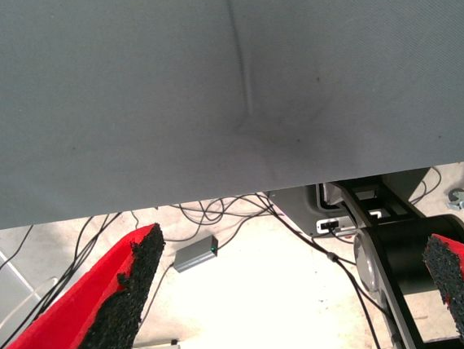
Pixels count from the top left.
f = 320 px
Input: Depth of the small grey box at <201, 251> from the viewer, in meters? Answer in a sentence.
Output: In camera coordinates, the small grey box at <201, 251> has a depth of 1.415 m.
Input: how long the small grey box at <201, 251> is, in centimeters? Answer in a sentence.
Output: The overall length of the small grey box at <201, 251> works out to 22.2 cm.
